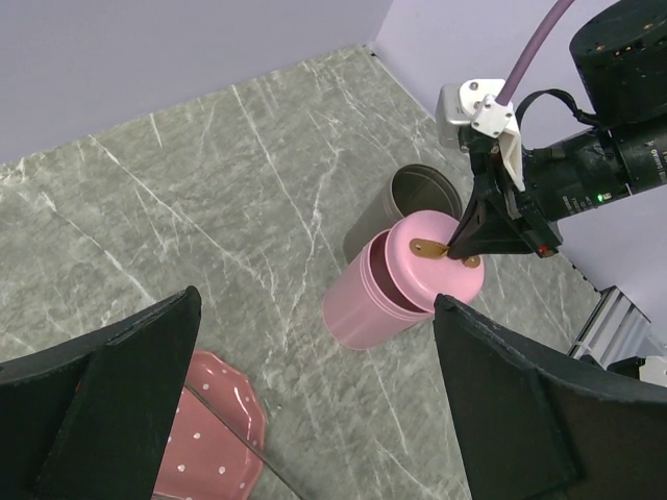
(1) From the tips of the fingers, how far is it to the pink dotted plate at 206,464, in m? Return JSON.
Solution: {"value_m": 0.369}
(2) I need to center on the grey container at 418,188. Shift left or right? Return JSON.
Solution: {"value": "right"}
(3) Tell me the sideways offset of the pink container at 386,292 relative to the end effector. [m] Return JSON. Use signs: + is right.
Solution: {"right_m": 0.059}
(4) How far does the TCP still need to travel forward to reach the level of the grey container at 418,188, in m? Return JSON.
Solution: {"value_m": 0.349}
